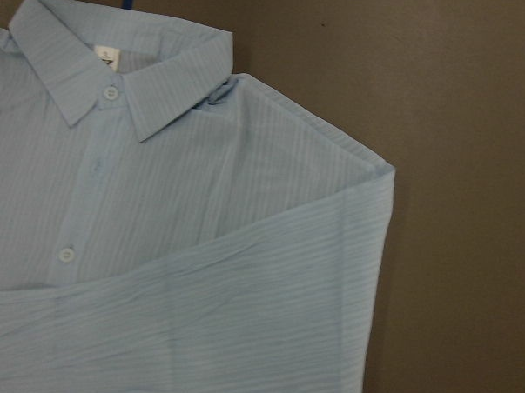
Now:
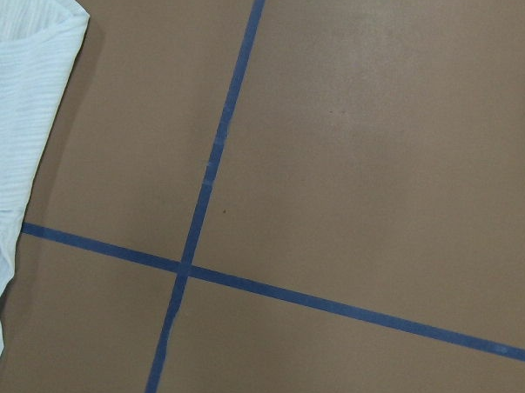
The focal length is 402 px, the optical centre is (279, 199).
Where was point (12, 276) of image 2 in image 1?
out of view
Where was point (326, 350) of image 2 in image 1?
out of view
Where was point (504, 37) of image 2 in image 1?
out of view
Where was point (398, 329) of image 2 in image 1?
out of view
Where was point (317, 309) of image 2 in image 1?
out of view
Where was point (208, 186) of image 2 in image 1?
out of view
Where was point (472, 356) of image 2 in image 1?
out of view
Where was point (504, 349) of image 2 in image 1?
out of view
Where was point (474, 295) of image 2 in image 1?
out of view
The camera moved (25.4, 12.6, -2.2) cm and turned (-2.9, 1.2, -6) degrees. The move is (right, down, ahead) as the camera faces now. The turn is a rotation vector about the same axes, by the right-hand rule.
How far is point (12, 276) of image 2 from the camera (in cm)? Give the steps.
Same point in image 1: out of view, so can't triangulate
Depth ≈ 34.5 cm
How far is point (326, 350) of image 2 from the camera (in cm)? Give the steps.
Same point in image 1: out of view, so can't triangulate
Depth ≈ 34.1 cm
